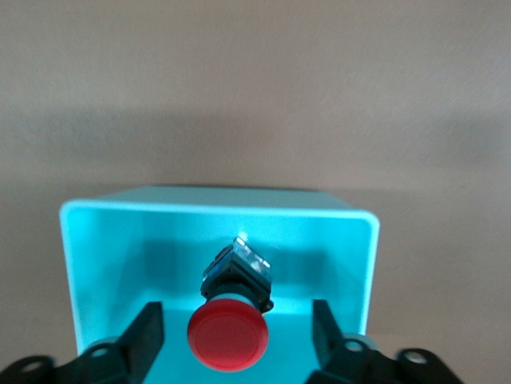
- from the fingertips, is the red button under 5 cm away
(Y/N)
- Y
